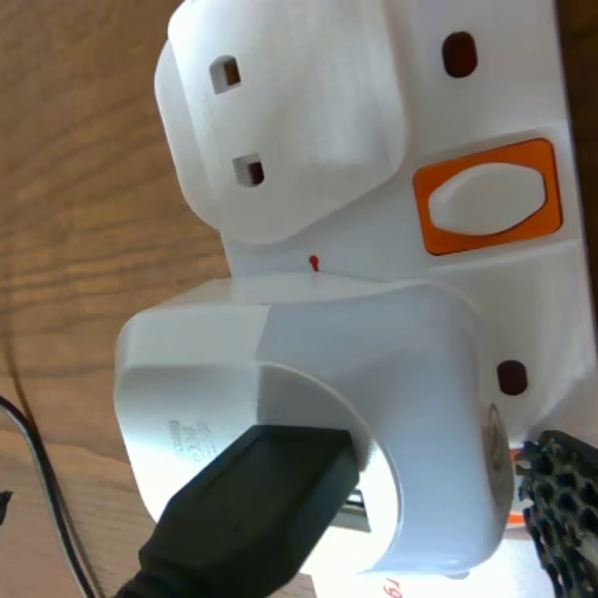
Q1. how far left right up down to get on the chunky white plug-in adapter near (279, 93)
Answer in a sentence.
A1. To center the chunky white plug-in adapter near (279, 93) on the tool axis, the gripper moves 7 mm right and 64 mm up.

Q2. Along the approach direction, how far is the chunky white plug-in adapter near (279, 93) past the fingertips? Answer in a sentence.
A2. Moving straight along its axis, the tool tip reaches the level of the chunky white plug-in adapter near (279, 93) after 29 mm.

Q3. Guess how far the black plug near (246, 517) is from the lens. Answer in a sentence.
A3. The distance from the camera to the black plug near (246, 517) is 58 mm.

